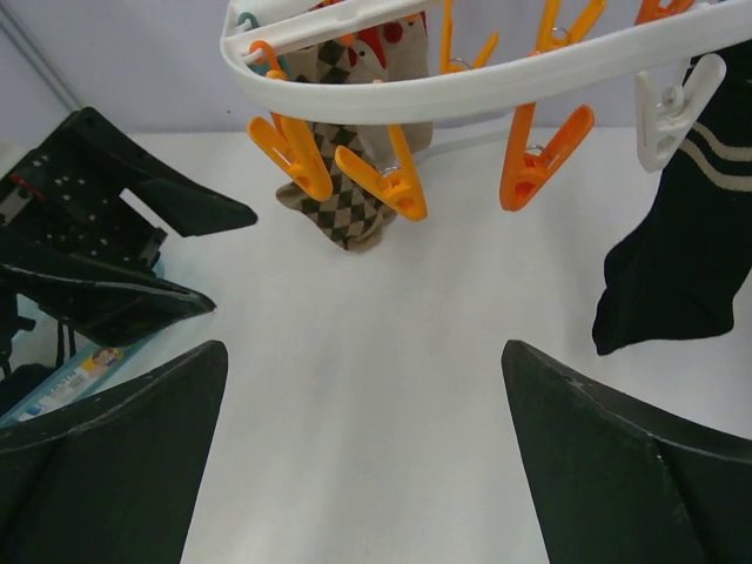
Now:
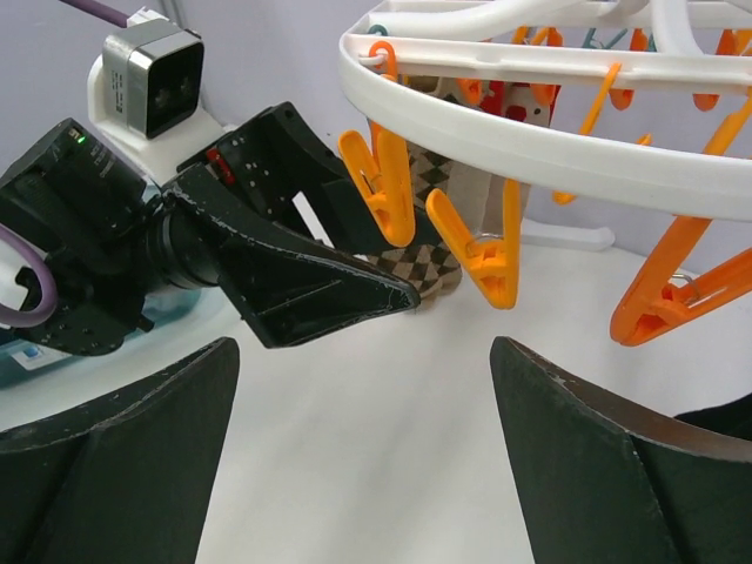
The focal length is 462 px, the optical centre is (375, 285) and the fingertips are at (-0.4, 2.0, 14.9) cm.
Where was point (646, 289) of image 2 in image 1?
[511, 165]
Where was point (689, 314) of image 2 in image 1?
[547, 173]
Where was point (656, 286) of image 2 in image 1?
[517, 160]
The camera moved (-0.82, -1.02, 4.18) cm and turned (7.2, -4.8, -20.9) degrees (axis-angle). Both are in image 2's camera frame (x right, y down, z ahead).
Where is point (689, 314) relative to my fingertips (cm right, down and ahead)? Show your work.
Same point in image 1: (547, 173)
Lens distortion: small
Without the rotation = (547, 173) rotated by (-7.2, 4.8, 20.9) degrees = (608, 305)
Shift in x = 608 − 689 = -81 px
Pixels from centre = 608 − 375 = 233 px
Depth = (focal length × move right − pixels from centre × move ahead) ÷ shift = (462 × (-0.82) − 233 × 4.18) ÷ (-81) = (-378.84 − 973.94) ÷ (-81) = -1352.78 ÷ (-81) = 16.7 cm
Right of the camera ≈ 11.5 cm
Down from the camera ≈ 1.0 cm
From the fingertips = (right, down, depth) − fingertips = (11.5, 1.0, 16.7) − (-0.4, 2.0, 14.9) = (11.9, -1.0, 1.8) cm
Between the fingers? no
